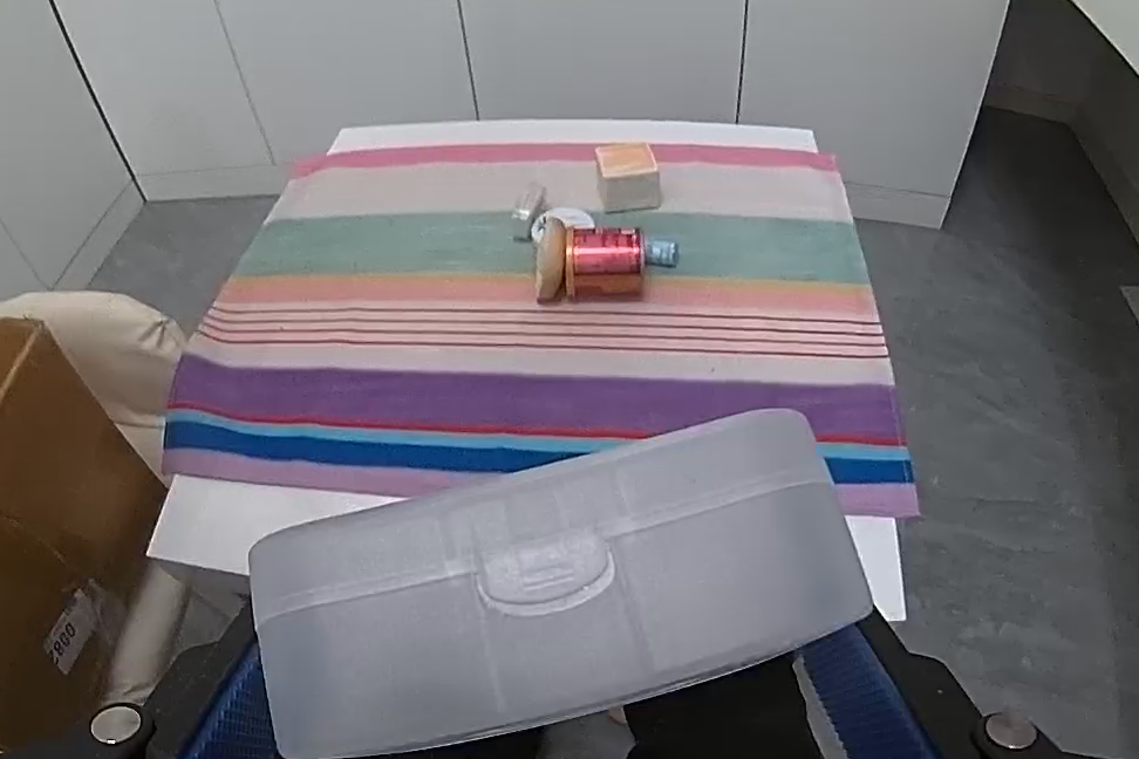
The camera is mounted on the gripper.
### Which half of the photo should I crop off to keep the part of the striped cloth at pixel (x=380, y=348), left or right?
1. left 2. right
2

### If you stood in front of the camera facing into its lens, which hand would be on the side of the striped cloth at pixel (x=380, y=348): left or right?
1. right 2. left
1

